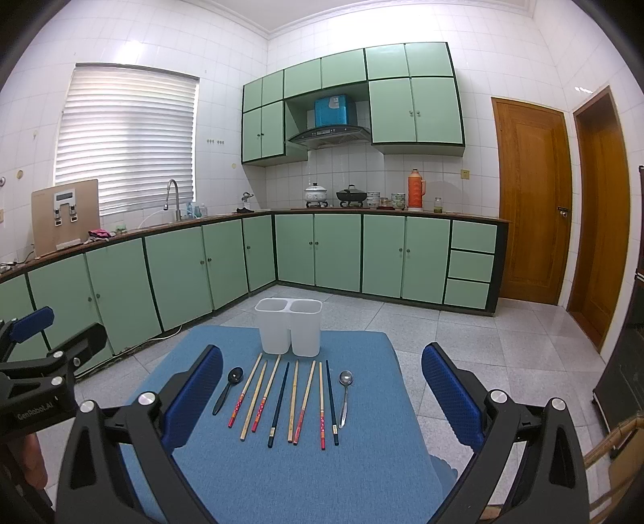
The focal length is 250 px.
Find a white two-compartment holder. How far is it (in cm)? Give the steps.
Location: (285, 321)
Endpoints: (258, 325), (320, 328)
Size in the image = √((320 − 258)² + (328 − 325)²) = 62 px
Real size ≈ 14.2 cm
Depth = focal length × real size / size in the image = 250 × 14.2 / 62 = 57.3 cm
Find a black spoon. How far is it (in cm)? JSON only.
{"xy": [236, 373], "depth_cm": 47.6}
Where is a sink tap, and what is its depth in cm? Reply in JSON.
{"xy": [173, 181], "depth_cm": 166.6}
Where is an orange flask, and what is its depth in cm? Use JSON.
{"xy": [414, 181], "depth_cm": 176.2}
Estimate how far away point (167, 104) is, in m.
1.539
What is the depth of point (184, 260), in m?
1.568
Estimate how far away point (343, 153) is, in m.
2.438
